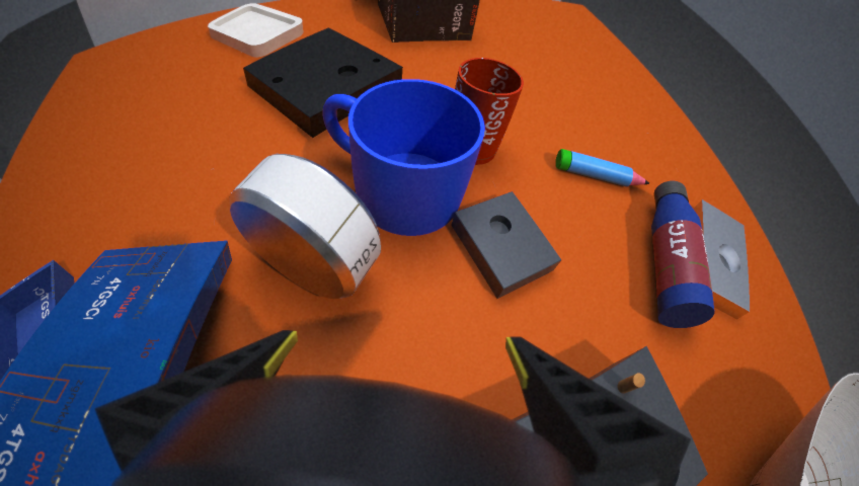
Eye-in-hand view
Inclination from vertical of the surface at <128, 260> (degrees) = 59
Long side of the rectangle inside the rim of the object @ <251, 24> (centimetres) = 10.0
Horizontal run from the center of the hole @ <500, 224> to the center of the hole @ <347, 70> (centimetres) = 19.4
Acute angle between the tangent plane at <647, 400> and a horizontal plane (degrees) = 0
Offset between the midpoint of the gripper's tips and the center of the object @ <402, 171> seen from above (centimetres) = 13.6
